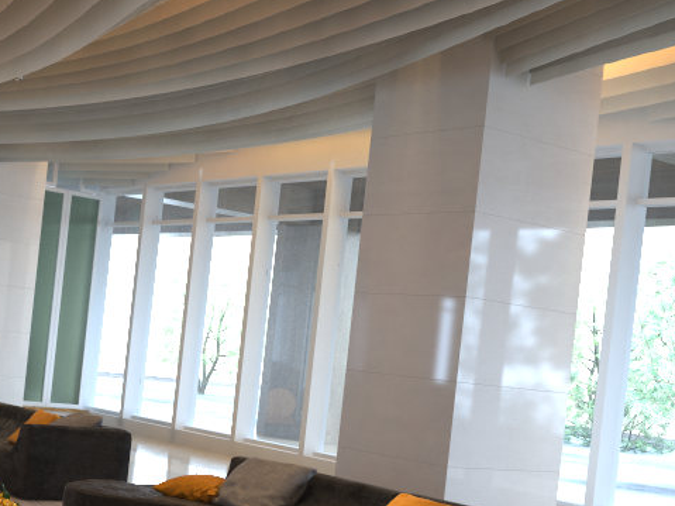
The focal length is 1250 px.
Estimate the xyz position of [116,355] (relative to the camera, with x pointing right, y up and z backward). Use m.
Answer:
(-3.25, -1.51, -18.17)

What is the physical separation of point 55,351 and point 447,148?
10.1 m

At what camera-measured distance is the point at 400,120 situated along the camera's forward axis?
10.00m

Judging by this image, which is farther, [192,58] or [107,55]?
[107,55]

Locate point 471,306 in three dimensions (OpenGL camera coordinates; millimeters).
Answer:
(975, -397, -9221)

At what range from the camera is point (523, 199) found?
9.56 m

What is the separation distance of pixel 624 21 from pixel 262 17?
269 cm

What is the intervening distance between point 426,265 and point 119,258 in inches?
383

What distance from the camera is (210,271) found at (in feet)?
54.3

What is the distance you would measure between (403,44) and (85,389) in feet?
35.4

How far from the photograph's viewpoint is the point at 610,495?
1118 cm

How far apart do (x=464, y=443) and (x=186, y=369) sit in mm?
7836

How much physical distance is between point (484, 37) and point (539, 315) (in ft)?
6.95

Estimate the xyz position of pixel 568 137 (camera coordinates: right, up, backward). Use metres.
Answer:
(1.77, 0.88, -9.88)

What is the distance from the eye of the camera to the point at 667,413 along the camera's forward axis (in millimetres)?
10872

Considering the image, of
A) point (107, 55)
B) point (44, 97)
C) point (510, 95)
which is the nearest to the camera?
point (510, 95)

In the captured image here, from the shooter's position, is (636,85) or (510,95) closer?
(510,95)

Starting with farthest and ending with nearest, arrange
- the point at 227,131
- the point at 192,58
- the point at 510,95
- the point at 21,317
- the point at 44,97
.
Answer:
the point at 21,317 > the point at 227,131 > the point at 44,97 > the point at 192,58 > the point at 510,95

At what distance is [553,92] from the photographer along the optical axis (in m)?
9.77

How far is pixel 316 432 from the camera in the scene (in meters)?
14.3

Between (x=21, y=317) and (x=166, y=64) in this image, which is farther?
(x=21, y=317)

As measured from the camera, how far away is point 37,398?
17.9 meters

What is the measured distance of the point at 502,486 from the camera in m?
9.45
